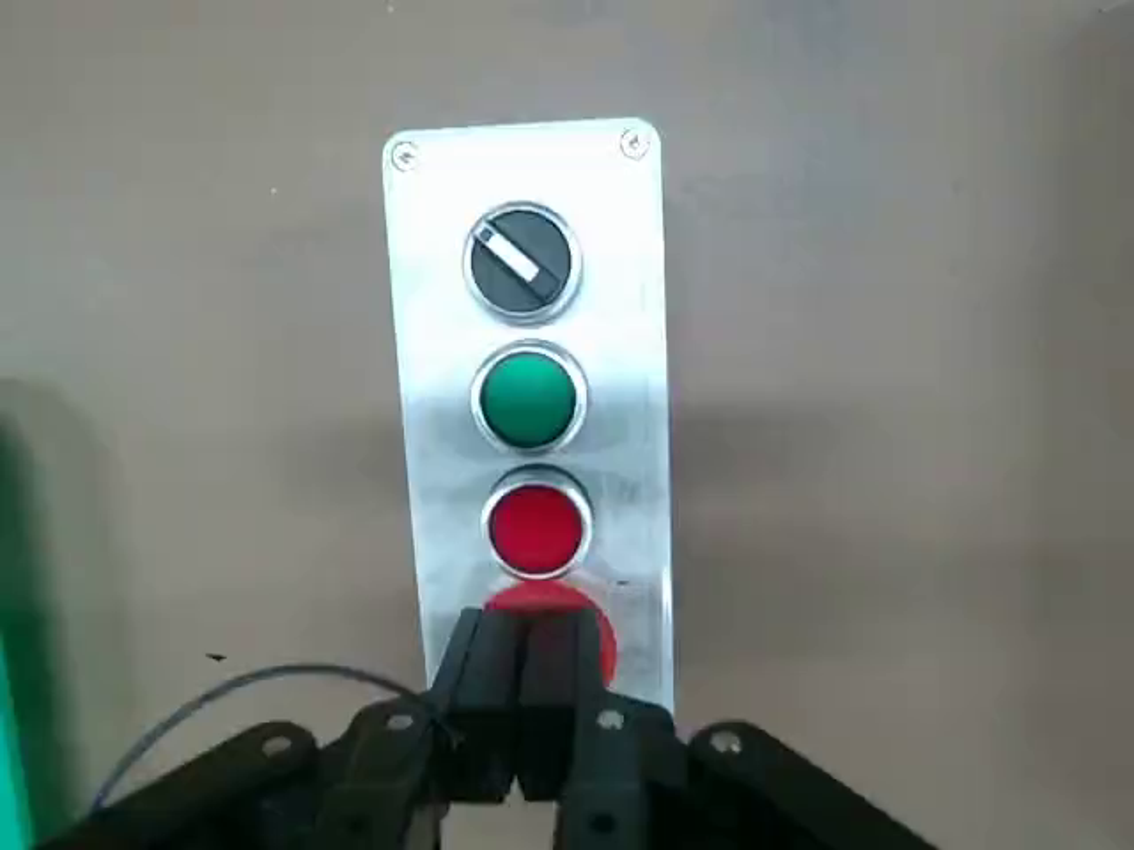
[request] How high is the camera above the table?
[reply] ~9.7 inches
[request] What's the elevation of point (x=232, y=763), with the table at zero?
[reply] ~6.4 inches
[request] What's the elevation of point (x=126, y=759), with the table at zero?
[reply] ~0.0 inches
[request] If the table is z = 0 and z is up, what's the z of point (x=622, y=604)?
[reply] ~2.8 inches
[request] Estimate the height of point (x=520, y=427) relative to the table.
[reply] ~3.1 inches
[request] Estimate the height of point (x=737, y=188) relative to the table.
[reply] ~0.0 inches
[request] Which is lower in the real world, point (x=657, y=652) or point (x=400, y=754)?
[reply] point (x=657, y=652)
